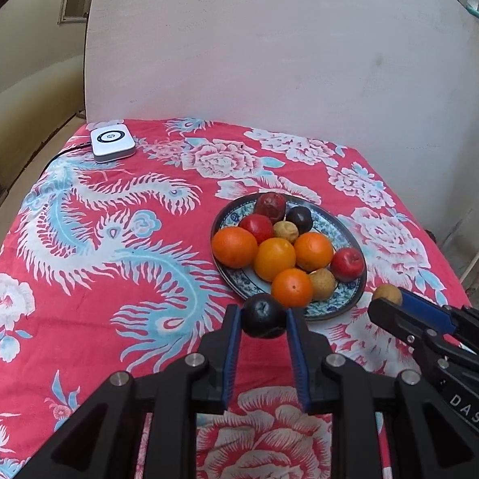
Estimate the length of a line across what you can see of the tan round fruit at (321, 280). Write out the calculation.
Real size ≈ 2.4 cm
Endpoints: (320, 269), (325, 299)
Apparent size = √((325 − 320)² + (299 − 269)²) = 30 px
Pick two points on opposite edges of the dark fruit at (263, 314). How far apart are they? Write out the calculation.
Real size ≈ 2.3 cm
Endpoints: (263, 293), (263, 338)
Apparent size = 338 − 293 = 45 px
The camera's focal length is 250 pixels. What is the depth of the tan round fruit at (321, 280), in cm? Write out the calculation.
Depth = focal length × real size ÷ apparent size = 250 × 2.4 ÷ 30 = 20.0 cm
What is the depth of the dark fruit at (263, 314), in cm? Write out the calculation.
Depth = focal length × real size ÷ apparent size = 250 × 2.3 ÷ 45 = 12.8 cm
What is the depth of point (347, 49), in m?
0.321
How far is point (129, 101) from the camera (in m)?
0.321
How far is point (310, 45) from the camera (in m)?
0.311
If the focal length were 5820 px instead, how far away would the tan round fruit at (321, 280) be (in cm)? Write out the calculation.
Depth = focal length × real size ÷ apparent size = 5820 × 2.4 ÷ 30 = 465.6 cm
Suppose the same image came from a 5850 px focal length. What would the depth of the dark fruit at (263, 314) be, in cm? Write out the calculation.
Depth = focal length × real size ÷ apparent size = 5850 × 2.3 ÷ 45 = 299.0 cm
